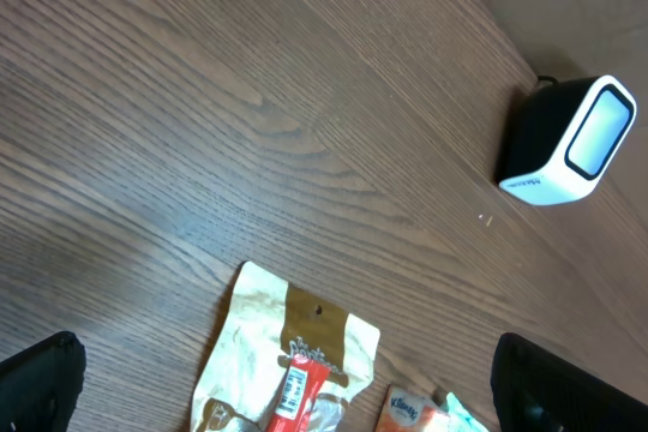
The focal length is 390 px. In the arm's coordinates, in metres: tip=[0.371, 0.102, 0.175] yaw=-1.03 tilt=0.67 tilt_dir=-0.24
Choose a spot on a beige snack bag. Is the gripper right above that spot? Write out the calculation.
Beige snack bag: at (283, 323)
Spot straight below the gripper: (145, 265)
Offset right in the picture ~ 0.094 m
Offset up in the picture ~ -0.045 m
Picture right, in the arm's axes = (cos(yaw), sin(yaw)) = (cos(-1.03), sin(-1.03)) = (0.515, -0.857)
Picture up, in the arm's axes = (-sin(yaw), cos(yaw)) = (0.857, 0.515)
Move = offset right * picture right + offset up * picture up = 0.094 * (0.515, -0.857) + (-0.045) * (0.857, 0.515) = (0.010, -0.104) m
Target = tip + move = (0.371, 0.102) + (0.010, -0.104) = (0.381, -0.002) m
Distance to move = sqrt(0.010**2 + (-0.104)**2) = 0.104 m
Lined up (within 0.02 m)? 0.104 >= 0.02, so no
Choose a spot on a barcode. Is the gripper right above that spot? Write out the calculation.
Barcode: at (291, 397)
Spot straight below the gripper: (145, 265)
Offset right in the picture ~ 0.091 m
Offset up in the picture ~ -0.093 m
Picture right, in the arm's axes = (cos(yaw), sin(yaw)) = (cos(-1.03), sin(-1.03)) = (0.515, -0.857)
Picture up, in the arm's axes = (-sin(yaw), cos(yaw)) = (0.857, 0.515)
Move = offset right * picture right + offset up * picture up = 0.091 * (0.515, -0.857) + (-0.093) * (0.857, 0.515) = (-0.033, -0.126) m
Target = tip + move = (0.371, 0.102) + (-0.033, -0.126) = (0.338, -0.024) m
Distance to move = sqrt((-0.033)**2 + (-0.126)**2) = 0.130 m
Lined up (within 0.02 m)? 0.130 >= 0.02, so no
